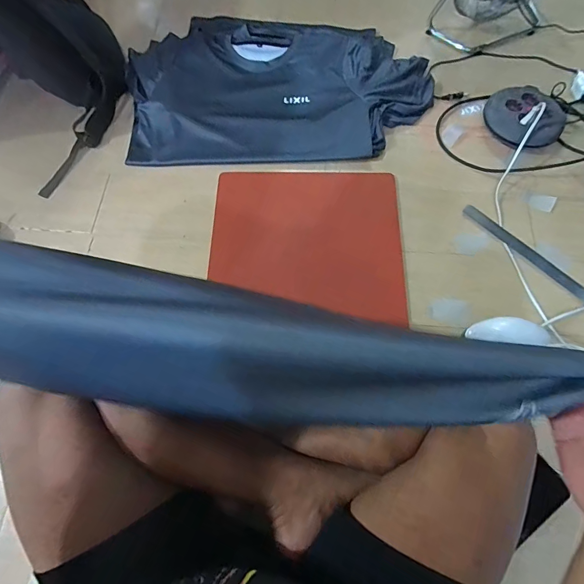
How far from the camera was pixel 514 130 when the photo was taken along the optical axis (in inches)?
30.25

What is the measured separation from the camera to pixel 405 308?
65.6 cm

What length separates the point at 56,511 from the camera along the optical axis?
0.406 metres

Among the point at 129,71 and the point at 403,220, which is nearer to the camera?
the point at 403,220

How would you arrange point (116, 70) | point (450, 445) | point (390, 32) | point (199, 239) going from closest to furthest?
point (450, 445), point (199, 239), point (116, 70), point (390, 32)

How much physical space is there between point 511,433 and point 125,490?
476 millimetres

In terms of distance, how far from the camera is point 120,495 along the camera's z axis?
42.1 centimetres

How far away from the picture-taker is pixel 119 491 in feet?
1.381

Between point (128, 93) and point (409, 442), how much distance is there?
0.964 meters

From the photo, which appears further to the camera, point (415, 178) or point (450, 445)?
point (415, 178)

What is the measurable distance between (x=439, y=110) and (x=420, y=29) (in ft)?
0.950

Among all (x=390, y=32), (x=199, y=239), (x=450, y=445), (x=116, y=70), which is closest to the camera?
(x=450, y=445)

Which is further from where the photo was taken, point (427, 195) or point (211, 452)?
point (427, 195)

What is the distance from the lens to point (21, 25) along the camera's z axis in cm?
72.5

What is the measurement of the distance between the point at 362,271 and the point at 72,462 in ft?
1.724

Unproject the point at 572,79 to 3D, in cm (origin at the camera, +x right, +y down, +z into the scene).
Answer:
(65.6, -49.7, 83.6)

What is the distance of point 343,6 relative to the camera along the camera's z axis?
98.8cm

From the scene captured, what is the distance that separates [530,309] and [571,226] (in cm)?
22.5

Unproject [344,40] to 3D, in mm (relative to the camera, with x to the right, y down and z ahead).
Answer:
(131, -626, 888)

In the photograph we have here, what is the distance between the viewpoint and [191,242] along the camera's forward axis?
2.431 ft

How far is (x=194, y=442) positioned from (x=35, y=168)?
0.769m

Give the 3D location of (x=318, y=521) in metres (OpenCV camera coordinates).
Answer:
(0.036, 0.304, 0.473)

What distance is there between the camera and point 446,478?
43.3 centimetres
